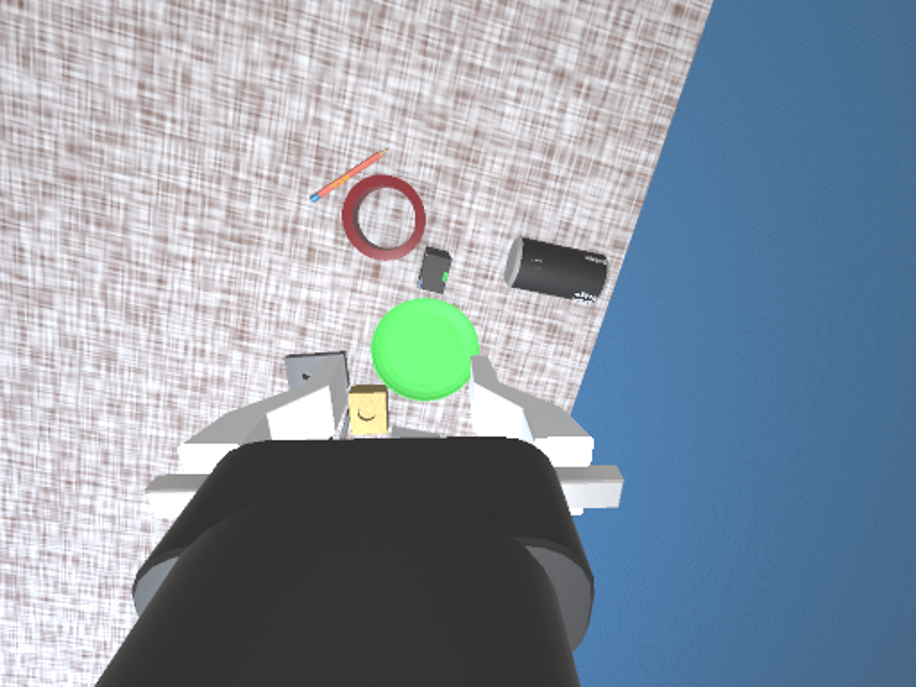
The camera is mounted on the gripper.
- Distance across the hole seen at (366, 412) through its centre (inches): 1.0
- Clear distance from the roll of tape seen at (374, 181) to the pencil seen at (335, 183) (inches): 0.6
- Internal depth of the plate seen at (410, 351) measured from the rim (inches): 0.3
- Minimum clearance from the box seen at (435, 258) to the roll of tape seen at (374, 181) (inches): 0.4
